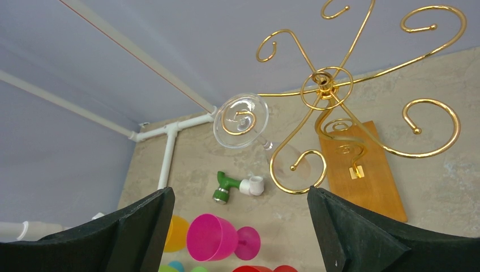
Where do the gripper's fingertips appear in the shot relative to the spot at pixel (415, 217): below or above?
above

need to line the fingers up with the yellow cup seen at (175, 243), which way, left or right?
left

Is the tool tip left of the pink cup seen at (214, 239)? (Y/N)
N

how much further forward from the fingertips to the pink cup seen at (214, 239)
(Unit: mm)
120 mm

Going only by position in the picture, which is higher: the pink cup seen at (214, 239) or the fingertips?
the fingertips

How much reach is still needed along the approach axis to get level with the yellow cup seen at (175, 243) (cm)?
11.2 cm

